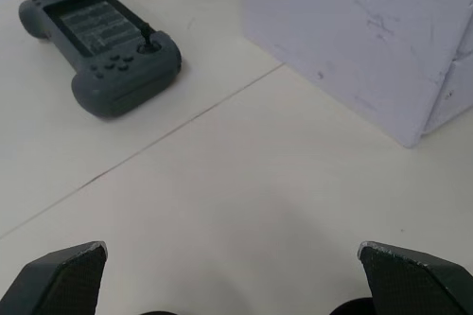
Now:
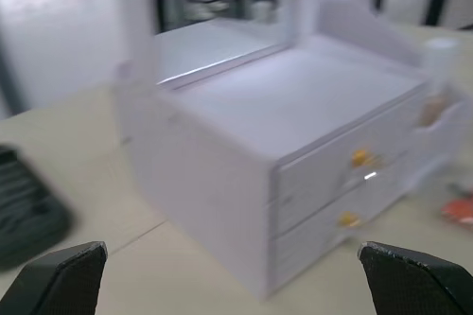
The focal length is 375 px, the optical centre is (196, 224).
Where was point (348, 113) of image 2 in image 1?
out of view
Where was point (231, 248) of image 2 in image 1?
[380, 82]
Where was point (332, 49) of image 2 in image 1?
out of view
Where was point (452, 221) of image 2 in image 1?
out of view
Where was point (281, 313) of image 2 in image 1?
[429, 160]
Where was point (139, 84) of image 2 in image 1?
out of view
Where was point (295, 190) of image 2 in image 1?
out of view
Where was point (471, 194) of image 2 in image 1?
out of view
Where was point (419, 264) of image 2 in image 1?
on the gripper
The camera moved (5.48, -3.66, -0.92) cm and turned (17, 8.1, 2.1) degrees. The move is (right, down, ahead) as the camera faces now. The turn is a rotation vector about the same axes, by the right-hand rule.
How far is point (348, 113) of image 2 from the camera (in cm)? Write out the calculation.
Match in image 1: out of view, so can't triangulate
Depth ~ 24.1 cm
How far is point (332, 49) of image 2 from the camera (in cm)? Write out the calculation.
Match in image 1: out of view, so can't triangulate
Depth ~ 31.6 cm
